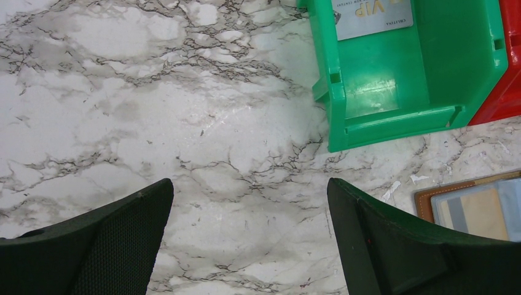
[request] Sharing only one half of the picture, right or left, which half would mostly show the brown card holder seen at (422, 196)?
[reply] right
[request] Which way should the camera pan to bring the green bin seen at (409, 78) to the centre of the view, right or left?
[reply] right
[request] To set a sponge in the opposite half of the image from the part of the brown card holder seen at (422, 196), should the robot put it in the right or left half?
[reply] left
